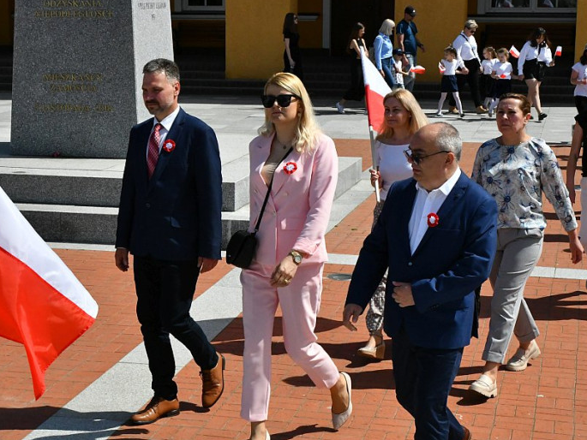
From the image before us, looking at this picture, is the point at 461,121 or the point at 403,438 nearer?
the point at 403,438

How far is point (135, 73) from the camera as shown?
10.9m

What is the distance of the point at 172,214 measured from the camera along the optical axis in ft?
18.6

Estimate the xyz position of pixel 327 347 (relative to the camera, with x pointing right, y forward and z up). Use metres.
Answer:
(0.24, 7.28, -0.89)

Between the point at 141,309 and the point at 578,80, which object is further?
the point at 578,80

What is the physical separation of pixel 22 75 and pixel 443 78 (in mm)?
11001

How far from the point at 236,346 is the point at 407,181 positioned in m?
2.86

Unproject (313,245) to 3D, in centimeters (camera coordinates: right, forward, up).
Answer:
(10, 525, -13)

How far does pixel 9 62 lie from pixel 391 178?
69.2 ft

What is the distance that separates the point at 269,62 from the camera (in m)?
25.2

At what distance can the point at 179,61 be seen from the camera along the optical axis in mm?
27147

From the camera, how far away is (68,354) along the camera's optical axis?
6.99m

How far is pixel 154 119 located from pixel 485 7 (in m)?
22.3

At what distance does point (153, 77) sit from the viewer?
5.70 m

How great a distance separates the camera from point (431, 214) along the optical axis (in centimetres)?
456

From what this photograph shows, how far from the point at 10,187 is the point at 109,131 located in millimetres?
1247

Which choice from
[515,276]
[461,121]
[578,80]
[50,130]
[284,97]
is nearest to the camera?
[284,97]

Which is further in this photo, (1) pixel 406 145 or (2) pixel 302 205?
(1) pixel 406 145

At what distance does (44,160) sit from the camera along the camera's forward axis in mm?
11169

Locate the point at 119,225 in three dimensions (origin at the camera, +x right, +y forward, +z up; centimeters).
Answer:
(-98, 590, -3)

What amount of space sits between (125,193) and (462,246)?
83.7 inches

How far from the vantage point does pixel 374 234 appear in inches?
189

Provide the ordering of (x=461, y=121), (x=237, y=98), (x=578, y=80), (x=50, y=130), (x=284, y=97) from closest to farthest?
(x=284, y=97)
(x=50, y=130)
(x=578, y=80)
(x=461, y=121)
(x=237, y=98)
